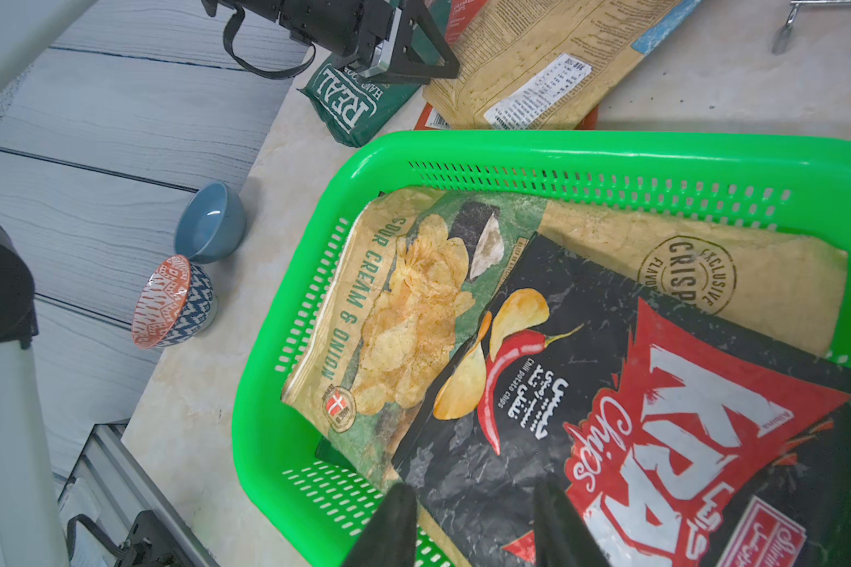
**Question:** Identify whether the green basket at (838, 204) is left or right of the gripper in the image.
**Answer:** right

**Question:** What is the distance between the camera and the green basket at (838, 204), in m? Number only.
**Answer:** 0.158

